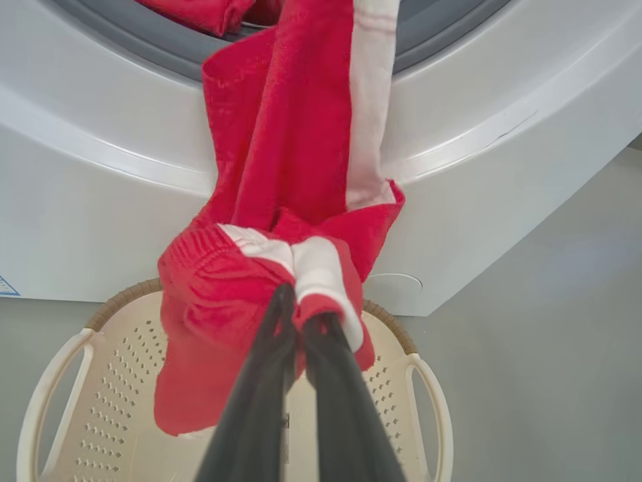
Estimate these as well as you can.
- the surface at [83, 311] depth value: 37.4 centimetres.
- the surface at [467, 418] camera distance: 41.9 centimetres.
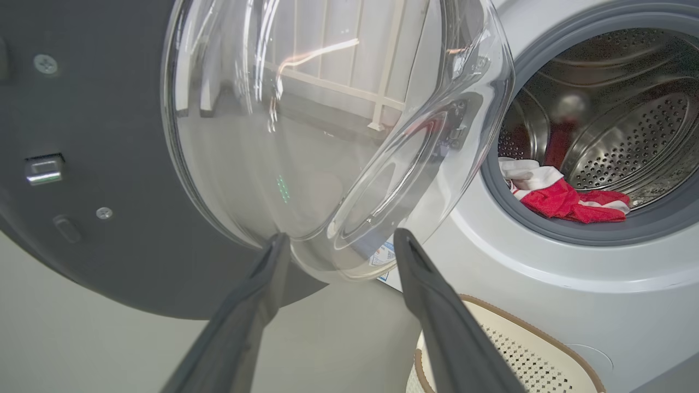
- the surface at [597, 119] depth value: 56.9 centimetres.
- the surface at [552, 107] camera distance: 60.0 centimetres.
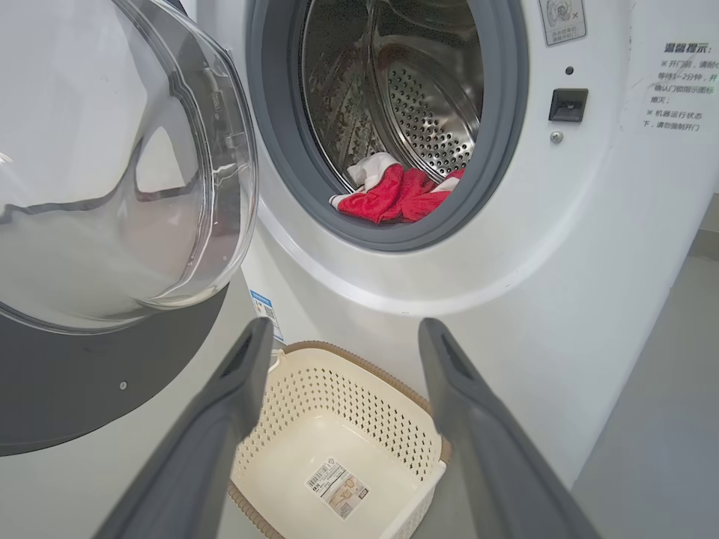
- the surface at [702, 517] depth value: 43.1 centimetres.
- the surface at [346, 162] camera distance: 55.5 centimetres.
